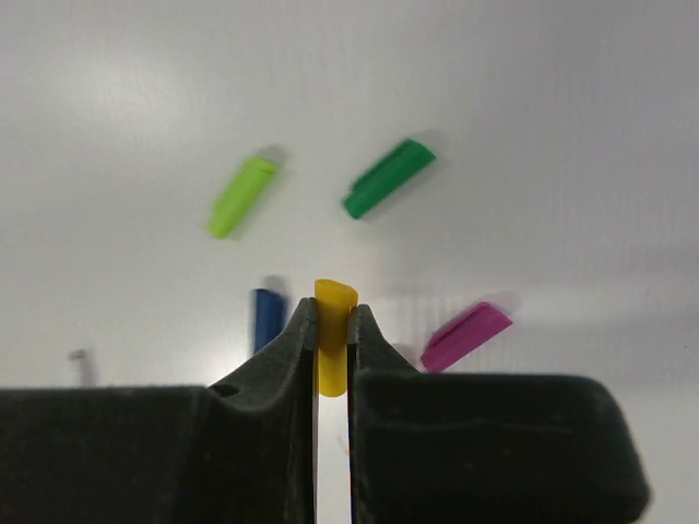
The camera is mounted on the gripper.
The camera's distance to point (63, 185) comes out to 20.2 cm.
The camera's distance to point (518, 206) comes out to 17.8 cm.
The camera's distance to point (173, 263) comes out to 20.2 cm.
